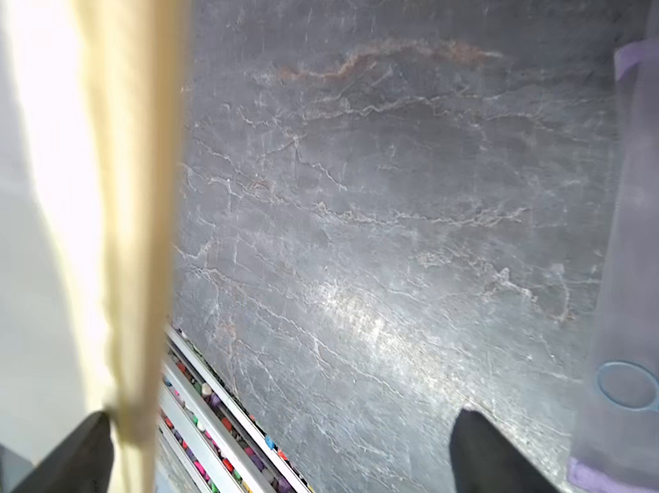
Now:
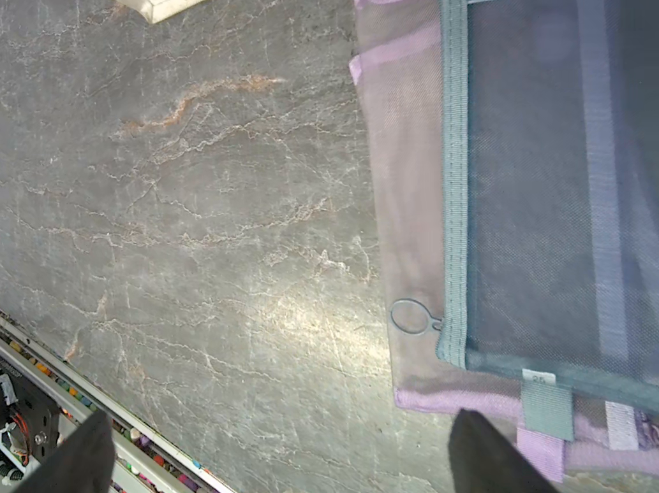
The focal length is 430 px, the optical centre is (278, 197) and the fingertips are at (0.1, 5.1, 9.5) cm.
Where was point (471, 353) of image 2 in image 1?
out of view
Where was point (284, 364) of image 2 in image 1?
[413, 379]
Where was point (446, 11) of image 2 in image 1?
out of view
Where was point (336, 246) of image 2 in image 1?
[524, 269]
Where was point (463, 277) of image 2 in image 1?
out of view
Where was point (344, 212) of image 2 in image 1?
[547, 231]
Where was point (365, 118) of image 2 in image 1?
[620, 124]
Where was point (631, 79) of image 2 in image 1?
out of view
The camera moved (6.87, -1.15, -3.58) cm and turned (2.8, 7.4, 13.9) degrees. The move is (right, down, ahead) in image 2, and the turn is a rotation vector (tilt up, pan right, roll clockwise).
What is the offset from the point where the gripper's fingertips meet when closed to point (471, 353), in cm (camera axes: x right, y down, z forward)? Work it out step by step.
In image 1: out of view, so can't triangulate
Depth by eye: about 22.7 cm
Right of the camera: about 10.2 cm
Down from the camera: about 7.7 cm
Offset = (right, down, depth) - fingertips = (10.2, 7.7, 22.7) - (0.1, 5.1, 9.5) = (10.1, 2.6, 13.2) cm
Would closing now pinch that exact spot? no
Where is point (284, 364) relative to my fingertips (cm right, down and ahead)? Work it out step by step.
In image 1: (413, 379)
Lens distortion: small
Corrected for the turn = (413, 379) rotated by (-2.8, -7.4, -13.9) degrees = (398, 366)
Shift in x = 398 - 284 = 114 px
Pixels from centre = 398 - 278 = 120 px
Depth = (focal length * move right - pixels from centre * move ahead) / shift = (430 * 6.87 - 120 * (-3.58)) / 114 = (2954.1 - (-429.6)) / 114 = 3383.7 / 114 = 29.7 cm
Right of the camera: about 0.4 cm
Down from the camera: about 10.7 cm
Offset = (right, down, depth) - fingertips = (0.4, 10.7, 29.7) - (0.1, 5.1, 9.5) = (0.3, 5.6, 20.2) cm
Would closing now pinch that exact spot? no
